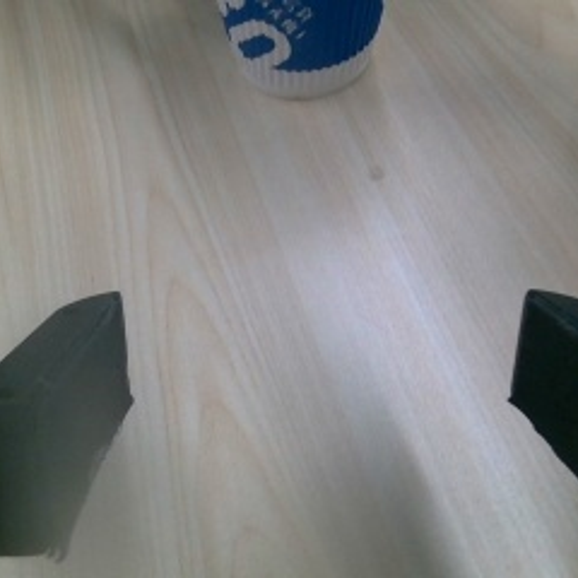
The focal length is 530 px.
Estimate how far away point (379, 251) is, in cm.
17.6
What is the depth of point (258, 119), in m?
0.21
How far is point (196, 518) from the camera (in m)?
0.14
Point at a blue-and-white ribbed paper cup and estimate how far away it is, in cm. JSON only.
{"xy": [302, 42], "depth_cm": 18.2}
